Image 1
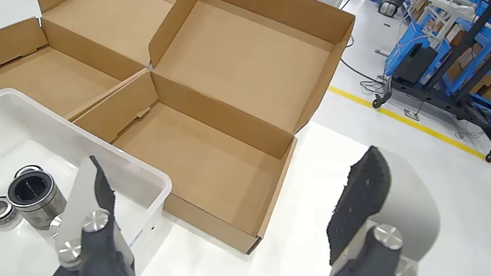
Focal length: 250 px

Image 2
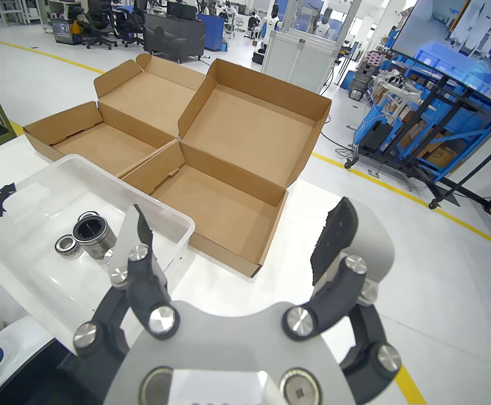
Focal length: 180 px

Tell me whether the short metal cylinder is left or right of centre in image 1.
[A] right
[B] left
[B]
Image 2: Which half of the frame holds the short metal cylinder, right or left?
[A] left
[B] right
[A]
